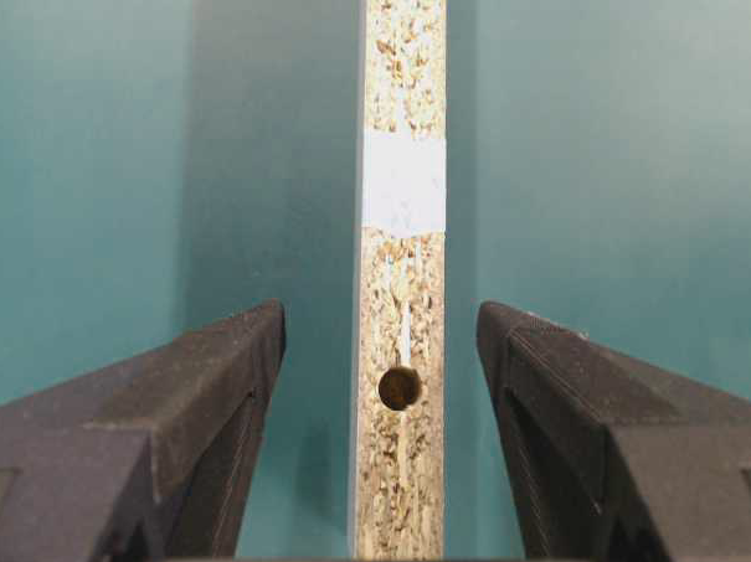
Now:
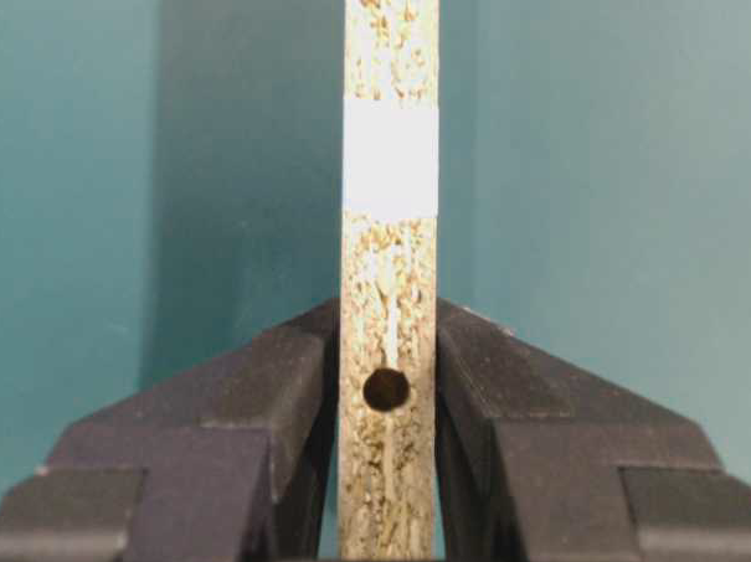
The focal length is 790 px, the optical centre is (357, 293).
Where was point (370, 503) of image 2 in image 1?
[385, 489]
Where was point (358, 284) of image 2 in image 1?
[375, 291]
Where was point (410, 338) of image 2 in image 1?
[421, 339]
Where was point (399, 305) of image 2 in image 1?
[411, 310]
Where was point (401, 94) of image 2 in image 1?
[413, 127]
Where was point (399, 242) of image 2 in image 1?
[411, 255]
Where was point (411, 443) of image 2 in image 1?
[423, 434]
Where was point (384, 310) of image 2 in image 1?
[398, 314]
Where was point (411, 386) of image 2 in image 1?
[423, 383]
